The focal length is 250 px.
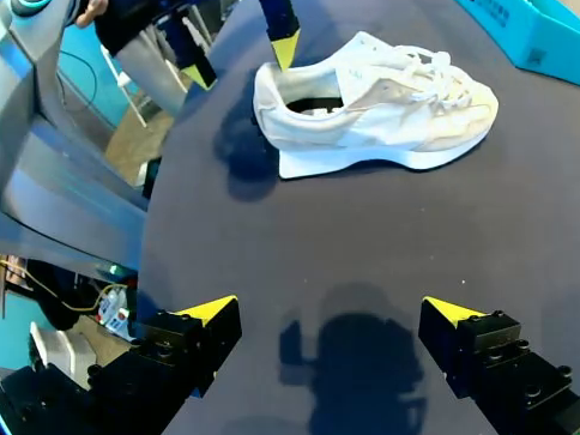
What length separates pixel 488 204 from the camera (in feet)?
0.714

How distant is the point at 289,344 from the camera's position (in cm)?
22.9

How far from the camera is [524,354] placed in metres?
0.044

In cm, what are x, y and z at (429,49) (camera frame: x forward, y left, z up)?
(32.0, -23.3, 29.8)

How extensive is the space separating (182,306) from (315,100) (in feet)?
0.939

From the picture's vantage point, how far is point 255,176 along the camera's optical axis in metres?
0.305

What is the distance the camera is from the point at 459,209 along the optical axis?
0.226 meters

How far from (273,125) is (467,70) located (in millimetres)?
348

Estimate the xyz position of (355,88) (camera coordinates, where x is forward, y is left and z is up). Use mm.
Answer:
(209, -58, 122)

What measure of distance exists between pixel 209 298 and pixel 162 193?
0.175m

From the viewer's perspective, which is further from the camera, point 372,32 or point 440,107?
point 372,32

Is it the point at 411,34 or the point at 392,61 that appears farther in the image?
the point at 411,34

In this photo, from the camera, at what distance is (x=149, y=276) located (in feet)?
0.982

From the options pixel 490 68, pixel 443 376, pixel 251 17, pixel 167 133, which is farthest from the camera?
pixel 167 133

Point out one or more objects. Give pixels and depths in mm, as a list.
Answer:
- white shoe [374,108]: 194 mm

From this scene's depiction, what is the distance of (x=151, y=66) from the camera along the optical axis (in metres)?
0.872

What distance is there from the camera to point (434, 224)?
0.229 m

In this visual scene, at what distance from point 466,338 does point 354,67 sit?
24.8 centimetres
